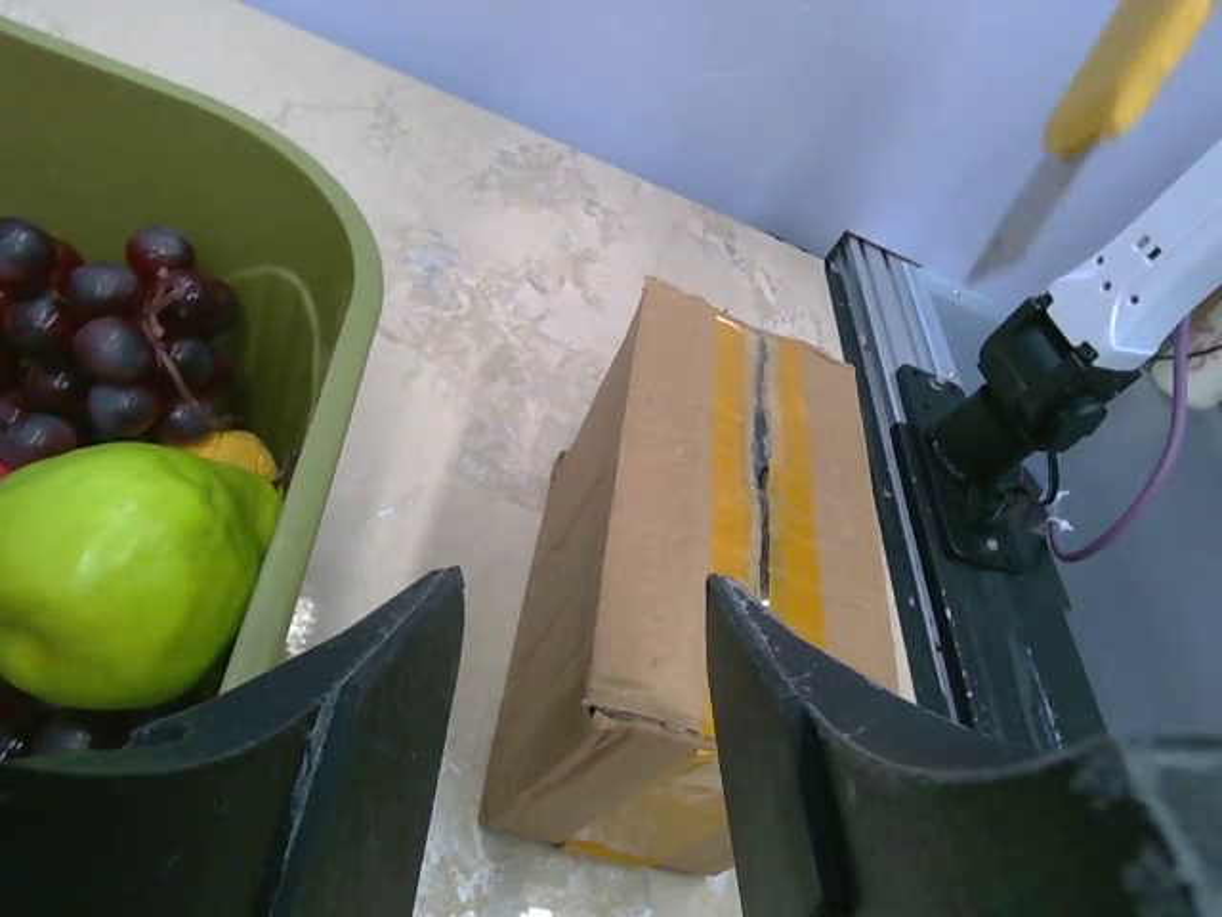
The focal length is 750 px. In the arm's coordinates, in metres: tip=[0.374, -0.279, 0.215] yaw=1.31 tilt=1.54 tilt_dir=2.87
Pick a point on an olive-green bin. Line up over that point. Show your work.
Olive-green bin: at (111, 151)
Spot straight below the gripper: (415, 832)
Gap right in the picture ≈ -0.154 m
Gap up in the picture ≈ 0.163 m
Picture right, in the arm's axes = (cos(yaw), sin(yaw)) = (cos(1.31), sin(1.31)) = (0.258, 0.966)
Picture up, in the arm's axes = (-sin(yaw), cos(yaw)) = (-0.966, 0.258)
Move = gap right * picture right + gap up * picture up = -0.154 * (0.258, 0.966) + 0.163 * (-0.966, 0.258) = (-0.197, -0.107) m
Goal = tip + move = (0.374, -0.279) + (-0.197, -0.107) = (0.177, -0.386) m
Length of the move = sqrt((-0.197)^2 + (-0.107)^2) = 0.224 m
Already lined up (within 0.02 m)? 0.224 >= 0.02, so no
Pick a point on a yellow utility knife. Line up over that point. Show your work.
Yellow utility knife: at (1148, 37)
Spot straight below the gripper: (415, 832)
Gap right in the picture ≈ 0.066 m
Gap up in the picture ≈ 0.064 m
Picture right, in the arm's axes = (cos(yaw), sin(yaw)) = (cos(1.31), sin(1.31)) = (0.258, 0.966)
Picture up, in the arm's axes = (-sin(yaw), cos(yaw)) = (-0.966, 0.258)
Move = gap right * picture right + gap up * picture up = 0.066 * (0.258, 0.966) + 0.064 * (-0.966, 0.258) = (-0.045, 0.080) m
Goal = tip + move = (0.374, -0.279) + (-0.045, 0.080) = (0.329, -0.199) m
Length of the move = sqrt((-0.045)^2 + 0.080^2) = 0.092 m
Already lined up (within 0.02 m)? 0.092 >= 0.02, so no
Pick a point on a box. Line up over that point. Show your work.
Box: at (715, 459)
Spot straight below the gripper: (415, 832)
Gap right in the picture ≈ 0.071 m
Gap up in the picture ≈ 0.105 m
Picture right, in the arm's axes = (cos(yaw), sin(yaw)) = (cos(1.31), sin(1.31)) = (0.258, 0.966)
Picture up, in the arm's axes = (-sin(yaw), cos(yaw)) = (-0.966, 0.258)
Move = gap right * picture right + gap up * picture up = 0.071 * (0.258, 0.966) + 0.105 * (-0.966, 0.258) = (-0.083, 0.096) m
Goal = tip + move = (0.374, -0.279) + (-0.083, 0.096) = (0.291, -0.183) m
Length of the move = sqrt((-0.083)^2 + 0.096^2) = 0.127 m
Already lined up (within 0.02 m)? 0.127 >= 0.02, so no
